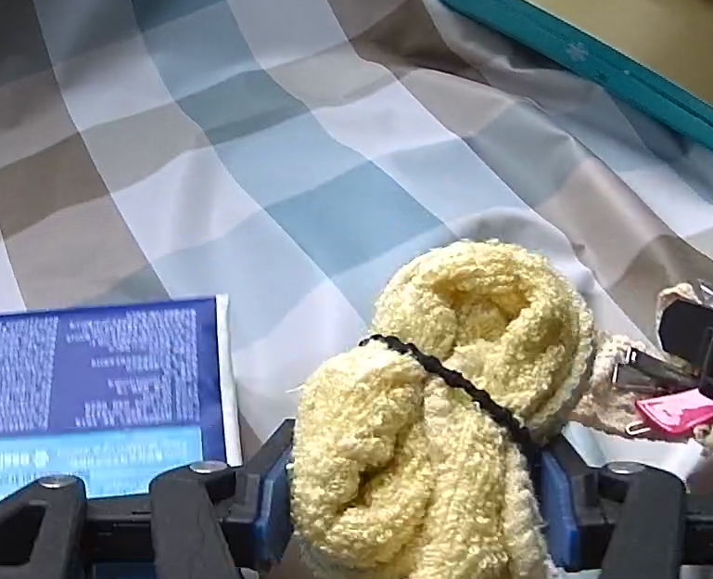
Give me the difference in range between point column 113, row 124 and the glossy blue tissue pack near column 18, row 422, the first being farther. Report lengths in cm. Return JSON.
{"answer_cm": 19.6}
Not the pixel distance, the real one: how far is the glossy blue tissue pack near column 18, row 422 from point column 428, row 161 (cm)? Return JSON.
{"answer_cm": 24.8}
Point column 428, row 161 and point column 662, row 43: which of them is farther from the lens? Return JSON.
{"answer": "point column 662, row 43"}
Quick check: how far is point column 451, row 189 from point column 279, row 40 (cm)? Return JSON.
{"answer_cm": 18.1}
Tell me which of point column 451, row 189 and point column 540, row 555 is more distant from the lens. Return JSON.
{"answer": "point column 451, row 189"}
